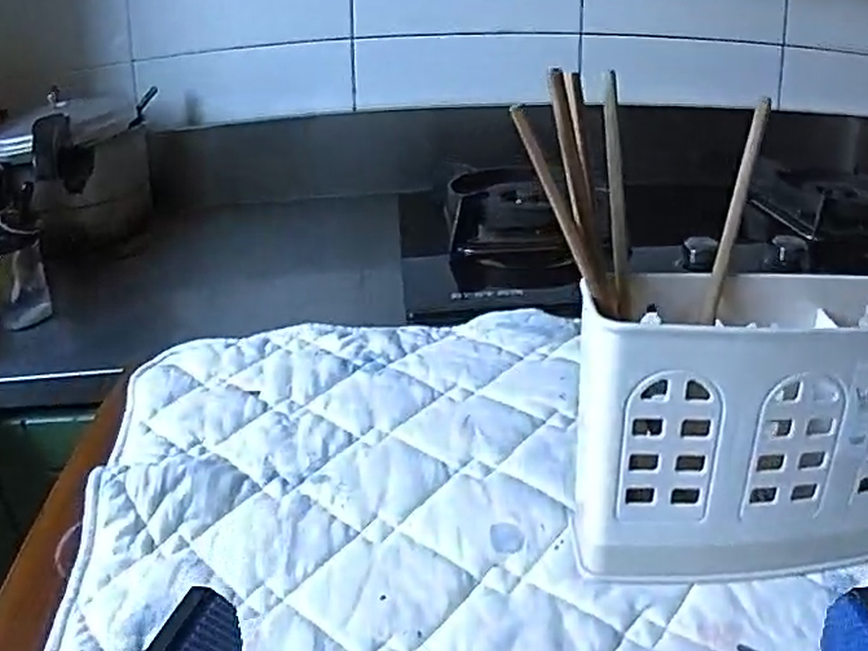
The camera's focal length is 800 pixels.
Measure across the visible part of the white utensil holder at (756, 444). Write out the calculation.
Physical span ≈ 15.6 cm
Edge pixels: (763, 275), (763, 575)
Span in pixels = 575 − 275 = 300 px
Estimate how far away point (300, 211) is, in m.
1.050
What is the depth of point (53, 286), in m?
0.818
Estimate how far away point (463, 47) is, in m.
1.075
